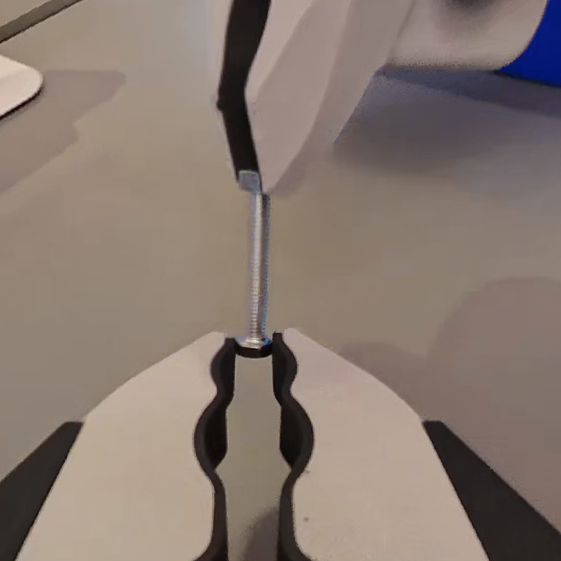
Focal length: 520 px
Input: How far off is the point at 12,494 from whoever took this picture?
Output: Depth: 7.3 centimeters.
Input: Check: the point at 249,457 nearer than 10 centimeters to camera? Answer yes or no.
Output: no
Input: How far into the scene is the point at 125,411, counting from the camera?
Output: The point at 125,411 sits about 9.3 centimeters away.
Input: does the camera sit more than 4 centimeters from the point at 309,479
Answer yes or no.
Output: yes
